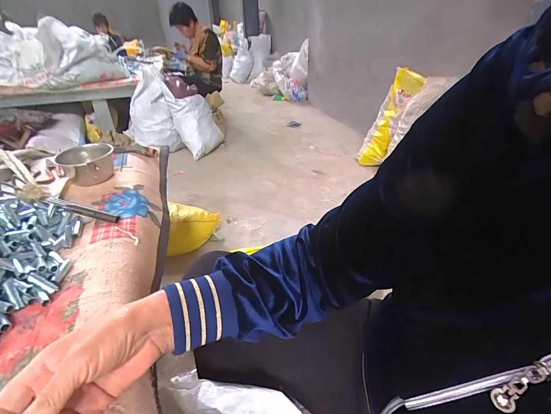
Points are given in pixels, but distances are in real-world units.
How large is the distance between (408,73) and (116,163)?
1558 millimetres

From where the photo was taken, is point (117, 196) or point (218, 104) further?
point (218, 104)

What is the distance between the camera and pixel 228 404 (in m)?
0.41

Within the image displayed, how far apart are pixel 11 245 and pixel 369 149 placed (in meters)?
1.82

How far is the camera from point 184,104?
6.184ft

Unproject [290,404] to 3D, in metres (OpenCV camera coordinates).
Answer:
(0.020, 0.255, 0.385)

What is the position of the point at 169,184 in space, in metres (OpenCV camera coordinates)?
(-0.703, -0.151, 1.979)

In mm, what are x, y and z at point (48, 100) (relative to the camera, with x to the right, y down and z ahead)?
(-1581, -742, 2081)

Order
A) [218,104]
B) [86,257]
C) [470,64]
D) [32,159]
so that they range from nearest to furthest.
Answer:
[86,257] < [32,159] < [470,64] < [218,104]

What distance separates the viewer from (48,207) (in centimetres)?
56.5

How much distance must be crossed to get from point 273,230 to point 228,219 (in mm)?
253

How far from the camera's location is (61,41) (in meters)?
1.92

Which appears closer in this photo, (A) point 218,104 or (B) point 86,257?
(B) point 86,257

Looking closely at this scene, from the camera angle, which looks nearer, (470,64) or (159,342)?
(159,342)

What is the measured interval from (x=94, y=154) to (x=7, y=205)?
0.848 ft

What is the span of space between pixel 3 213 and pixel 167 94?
1.86m

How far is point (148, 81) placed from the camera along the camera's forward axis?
6.820 ft

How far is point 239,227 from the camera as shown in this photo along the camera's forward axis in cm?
144.3

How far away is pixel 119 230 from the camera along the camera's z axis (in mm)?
535

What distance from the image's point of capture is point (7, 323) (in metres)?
0.37

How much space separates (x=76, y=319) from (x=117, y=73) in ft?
7.96

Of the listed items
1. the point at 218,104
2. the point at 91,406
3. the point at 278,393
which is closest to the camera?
the point at 91,406

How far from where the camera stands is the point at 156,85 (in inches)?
83.02
